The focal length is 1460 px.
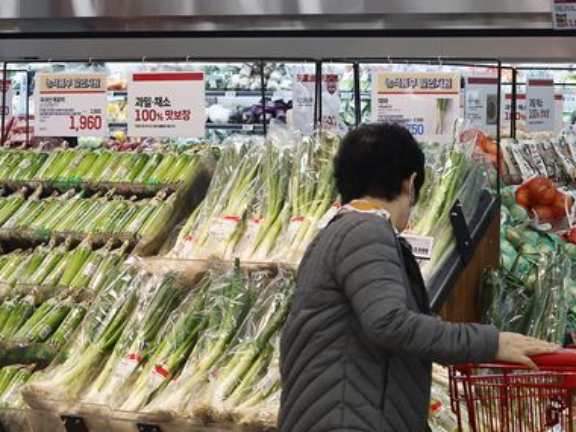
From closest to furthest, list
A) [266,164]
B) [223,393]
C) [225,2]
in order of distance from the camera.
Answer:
[223,393], [266,164], [225,2]

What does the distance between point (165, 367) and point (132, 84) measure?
55.2 inches

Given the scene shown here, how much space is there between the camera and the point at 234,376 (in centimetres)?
402

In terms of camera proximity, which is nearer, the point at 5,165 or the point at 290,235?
the point at 290,235

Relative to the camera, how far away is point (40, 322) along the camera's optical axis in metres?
4.56

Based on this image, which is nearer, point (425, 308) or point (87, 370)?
point (425, 308)

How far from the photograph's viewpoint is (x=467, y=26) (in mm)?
9981

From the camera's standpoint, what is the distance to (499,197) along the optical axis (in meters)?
4.85

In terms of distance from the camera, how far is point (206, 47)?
34.9ft

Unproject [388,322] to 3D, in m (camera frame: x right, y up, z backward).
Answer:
(0.20, -0.22, -2.99)

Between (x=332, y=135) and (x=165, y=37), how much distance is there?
6.27 meters

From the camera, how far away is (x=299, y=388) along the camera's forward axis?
3145 mm

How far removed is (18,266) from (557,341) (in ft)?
5.85

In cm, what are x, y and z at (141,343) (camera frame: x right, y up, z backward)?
(-43, -37, -425)

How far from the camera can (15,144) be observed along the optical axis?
608 cm

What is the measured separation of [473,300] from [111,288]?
1.16 m

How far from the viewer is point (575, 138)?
279 inches

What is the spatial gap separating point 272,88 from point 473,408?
25.1 ft

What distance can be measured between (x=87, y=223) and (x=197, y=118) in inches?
22.4

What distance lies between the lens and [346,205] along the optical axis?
3.23m

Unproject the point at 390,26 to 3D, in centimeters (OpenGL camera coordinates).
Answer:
(71, 131, -1016)

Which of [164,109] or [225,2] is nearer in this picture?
[164,109]

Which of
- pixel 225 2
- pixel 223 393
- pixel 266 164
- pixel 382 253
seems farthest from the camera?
pixel 225 2
